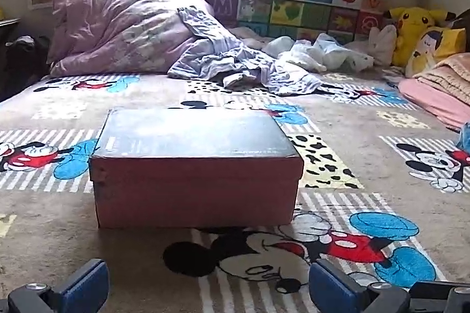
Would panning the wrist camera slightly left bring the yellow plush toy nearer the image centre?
No.
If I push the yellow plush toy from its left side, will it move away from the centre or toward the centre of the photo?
Away from the centre.
